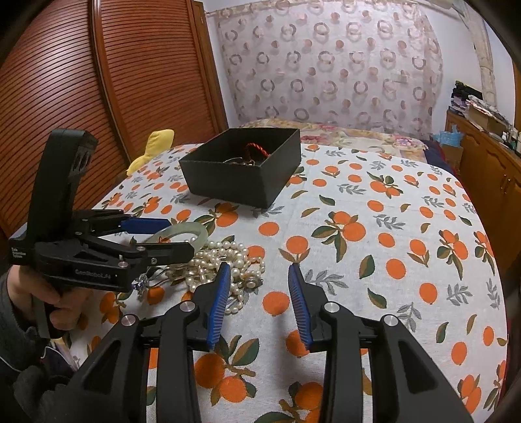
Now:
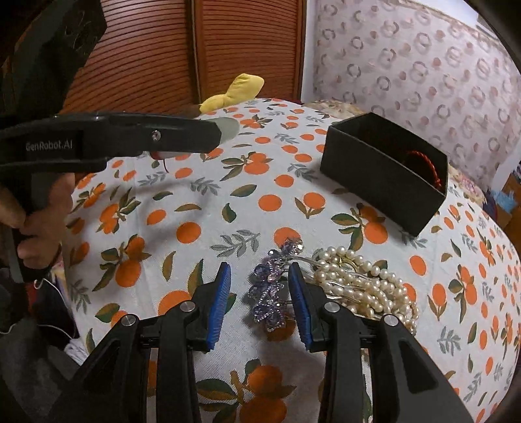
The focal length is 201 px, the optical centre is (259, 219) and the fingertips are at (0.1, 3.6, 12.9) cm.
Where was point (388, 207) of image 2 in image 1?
[237, 197]
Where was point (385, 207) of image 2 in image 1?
[234, 197]
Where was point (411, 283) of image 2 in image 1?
[259, 244]
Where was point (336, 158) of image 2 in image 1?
[193, 180]
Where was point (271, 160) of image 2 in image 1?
[160, 199]
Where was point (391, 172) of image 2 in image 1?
[226, 170]
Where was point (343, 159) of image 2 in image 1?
[196, 179]
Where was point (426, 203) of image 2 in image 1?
[253, 179]
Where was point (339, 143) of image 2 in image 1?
[187, 169]
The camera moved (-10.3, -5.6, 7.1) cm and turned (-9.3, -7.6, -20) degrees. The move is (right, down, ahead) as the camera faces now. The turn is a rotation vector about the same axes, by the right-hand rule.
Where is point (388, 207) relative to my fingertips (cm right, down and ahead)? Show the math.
Match in image 1: (237, 197)
Lens distortion: too large to triangulate
Depth ≈ 16.4 cm
Right of the camera ≈ 12.4 cm
Down from the camera ≈ -1.1 cm
Offset = (right, down, depth) - fingertips = (12.4, -1.1, 16.4) - (0.1, 3.6, 12.9) = (12.3, -4.7, 3.5) cm
Would closing now pinch that exact spot? no
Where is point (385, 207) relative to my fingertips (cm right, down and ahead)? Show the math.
Match in image 1: (234, 197)
Lens distortion: too large to triangulate
Depth ≈ 16.8 cm
Right of the camera ≈ 12.3 cm
Down from the camera ≈ -1.2 cm
Offset = (right, down, depth) - fingertips = (12.3, -1.2, 16.8) - (0.1, 3.6, 12.9) = (12.2, -4.8, 3.9) cm
Would closing now pinch that exact spot? no
